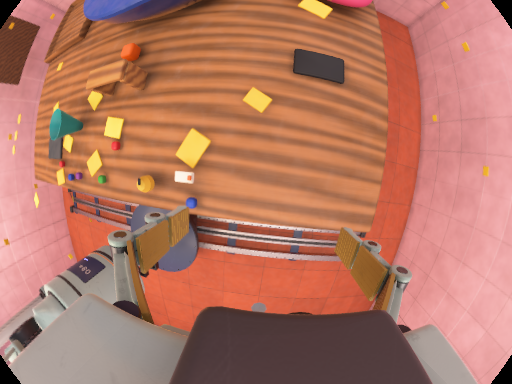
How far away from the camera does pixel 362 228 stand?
18.15 inches

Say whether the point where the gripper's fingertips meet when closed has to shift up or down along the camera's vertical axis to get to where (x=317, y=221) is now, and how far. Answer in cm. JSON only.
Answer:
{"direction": "down", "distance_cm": 3.4}

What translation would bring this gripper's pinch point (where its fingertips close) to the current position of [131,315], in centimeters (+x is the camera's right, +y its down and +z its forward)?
(-4.2, -1.1, -16.8)

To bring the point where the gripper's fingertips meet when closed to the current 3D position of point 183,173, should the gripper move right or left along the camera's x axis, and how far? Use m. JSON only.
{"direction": "left", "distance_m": 0.180}

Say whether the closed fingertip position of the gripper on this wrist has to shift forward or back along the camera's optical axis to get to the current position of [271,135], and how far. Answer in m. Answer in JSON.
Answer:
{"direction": "forward", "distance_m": 0.226}

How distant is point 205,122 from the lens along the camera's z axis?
16.78 inches

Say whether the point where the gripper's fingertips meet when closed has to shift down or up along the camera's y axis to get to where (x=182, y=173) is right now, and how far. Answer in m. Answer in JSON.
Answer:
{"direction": "up", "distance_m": 0.088}

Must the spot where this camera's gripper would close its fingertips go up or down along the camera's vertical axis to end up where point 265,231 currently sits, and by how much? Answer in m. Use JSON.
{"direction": "down", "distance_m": 0.224}

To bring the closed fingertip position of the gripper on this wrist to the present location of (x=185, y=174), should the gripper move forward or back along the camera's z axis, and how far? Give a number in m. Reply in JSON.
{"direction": "forward", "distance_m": 0.205}

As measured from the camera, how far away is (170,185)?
46.2 centimetres

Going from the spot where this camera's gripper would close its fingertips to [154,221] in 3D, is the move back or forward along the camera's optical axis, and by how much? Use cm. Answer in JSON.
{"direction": "back", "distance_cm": 5.4}

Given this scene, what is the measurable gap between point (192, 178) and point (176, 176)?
4.3 centimetres

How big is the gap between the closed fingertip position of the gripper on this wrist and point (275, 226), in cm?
98.8

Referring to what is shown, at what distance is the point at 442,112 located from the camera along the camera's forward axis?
0.74 metres

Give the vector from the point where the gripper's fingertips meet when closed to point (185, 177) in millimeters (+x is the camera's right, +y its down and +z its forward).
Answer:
(-175, -78, 206)

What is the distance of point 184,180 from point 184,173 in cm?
1.7

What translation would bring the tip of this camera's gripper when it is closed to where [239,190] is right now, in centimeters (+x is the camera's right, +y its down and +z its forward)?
(-5.1, -4.8, 25.5)

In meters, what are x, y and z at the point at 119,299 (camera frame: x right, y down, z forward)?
(-0.069, 0.054, 0.062)

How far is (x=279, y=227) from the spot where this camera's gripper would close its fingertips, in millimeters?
994
